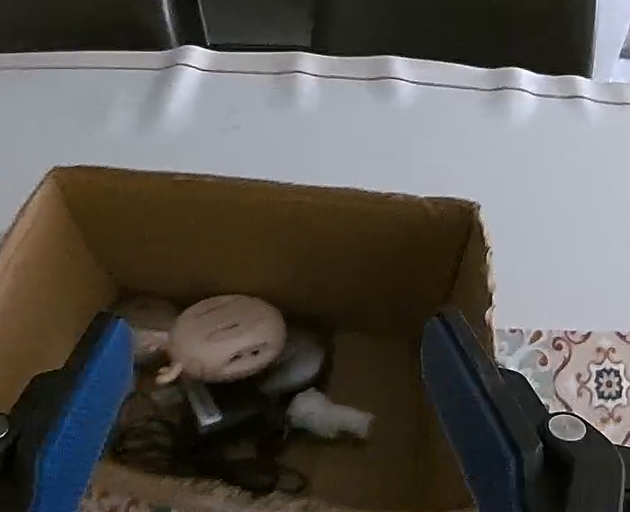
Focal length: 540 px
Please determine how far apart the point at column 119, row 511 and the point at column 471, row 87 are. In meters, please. Straight line: 0.488 metres.
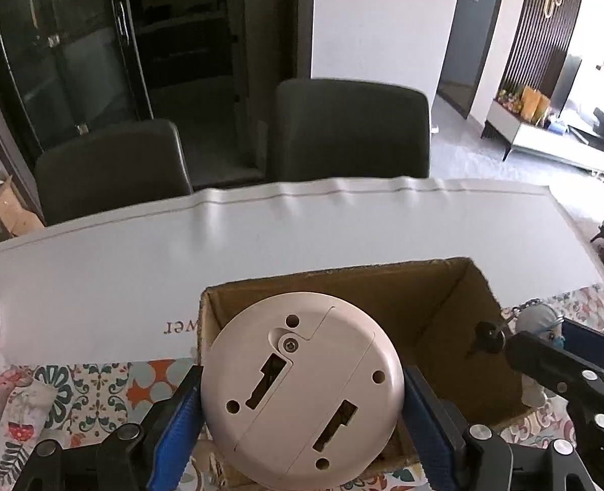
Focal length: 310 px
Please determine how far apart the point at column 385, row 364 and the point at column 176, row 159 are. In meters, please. Straight line: 0.547 metres.
